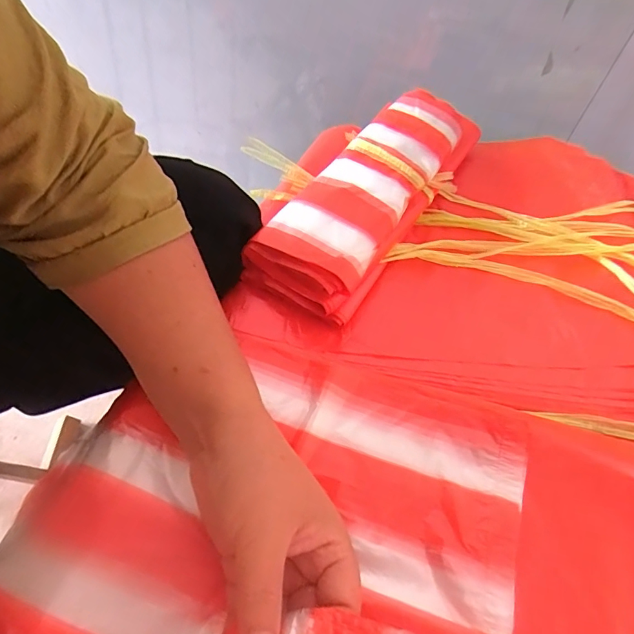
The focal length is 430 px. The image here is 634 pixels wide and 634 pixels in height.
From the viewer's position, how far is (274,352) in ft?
1.151

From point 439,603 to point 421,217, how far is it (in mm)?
371

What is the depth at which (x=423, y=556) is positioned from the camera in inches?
10.80

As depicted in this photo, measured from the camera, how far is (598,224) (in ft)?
1.554

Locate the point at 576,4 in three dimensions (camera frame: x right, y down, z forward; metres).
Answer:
(0.306, -0.368, 0.502)

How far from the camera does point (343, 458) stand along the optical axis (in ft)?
1.011

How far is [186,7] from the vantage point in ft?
3.704

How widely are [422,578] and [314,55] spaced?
966 millimetres

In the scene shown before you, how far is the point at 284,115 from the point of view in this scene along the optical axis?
1.202 m

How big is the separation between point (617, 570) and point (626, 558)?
11 millimetres

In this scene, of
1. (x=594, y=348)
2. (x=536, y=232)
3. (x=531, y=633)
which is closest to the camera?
(x=531, y=633)

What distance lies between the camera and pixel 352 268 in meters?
0.368

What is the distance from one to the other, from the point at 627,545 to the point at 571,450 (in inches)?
2.56

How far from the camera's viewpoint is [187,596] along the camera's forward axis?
0.849 feet

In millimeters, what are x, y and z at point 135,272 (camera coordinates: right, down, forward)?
(-118, -29, 279)

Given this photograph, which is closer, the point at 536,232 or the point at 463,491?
the point at 463,491

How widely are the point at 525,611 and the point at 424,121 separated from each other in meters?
0.471

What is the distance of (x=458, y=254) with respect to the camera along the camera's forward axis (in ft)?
1.485

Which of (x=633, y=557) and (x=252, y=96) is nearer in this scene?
(x=633, y=557)

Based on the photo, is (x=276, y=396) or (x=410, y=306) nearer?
(x=276, y=396)

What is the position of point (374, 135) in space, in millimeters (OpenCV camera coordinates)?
(62, -196, 463)

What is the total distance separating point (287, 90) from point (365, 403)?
101.3 cm

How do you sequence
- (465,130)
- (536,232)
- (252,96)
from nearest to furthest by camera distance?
(536,232)
(465,130)
(252,96)
